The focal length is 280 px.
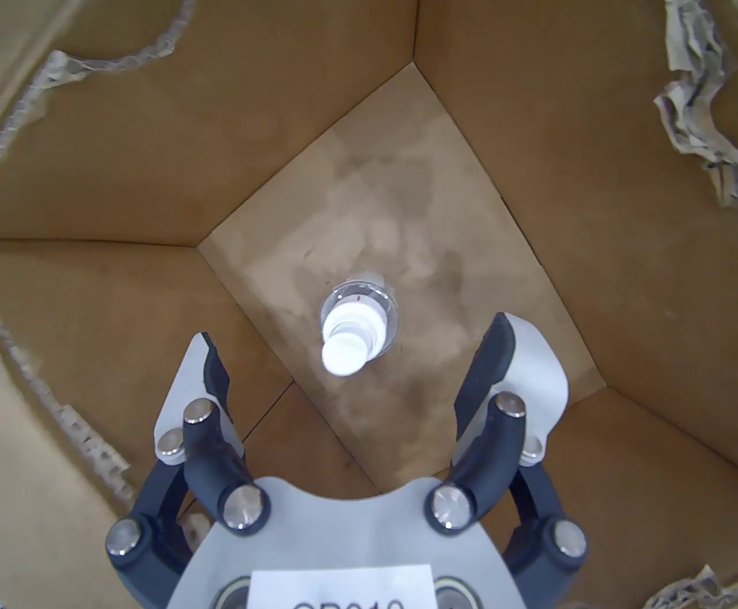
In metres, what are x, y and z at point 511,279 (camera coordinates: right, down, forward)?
(0.114, -0.015, 0.210)

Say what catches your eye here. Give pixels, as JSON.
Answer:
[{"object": "small clear bottle", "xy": [361, 303]}]

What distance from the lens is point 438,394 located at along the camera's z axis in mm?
235

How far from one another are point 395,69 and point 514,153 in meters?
0.111

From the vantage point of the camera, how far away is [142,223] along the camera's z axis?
0.556ft

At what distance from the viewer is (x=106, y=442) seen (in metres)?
0.108

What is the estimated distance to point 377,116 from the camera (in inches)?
7.90

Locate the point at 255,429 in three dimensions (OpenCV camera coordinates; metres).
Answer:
(-0.069, 0.084, 0.180)

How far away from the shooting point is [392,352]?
0.233 metres

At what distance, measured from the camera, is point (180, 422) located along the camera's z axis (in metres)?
0.080

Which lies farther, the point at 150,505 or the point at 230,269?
the point at 230,269

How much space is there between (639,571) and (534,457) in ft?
0.361

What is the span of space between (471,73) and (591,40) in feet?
0.254

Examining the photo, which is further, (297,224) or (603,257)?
(297,224)

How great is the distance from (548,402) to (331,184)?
19.7 cm

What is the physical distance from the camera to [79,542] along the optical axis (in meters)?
0.102

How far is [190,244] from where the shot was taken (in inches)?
8.92

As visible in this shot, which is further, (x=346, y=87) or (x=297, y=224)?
(x=297, y=224)
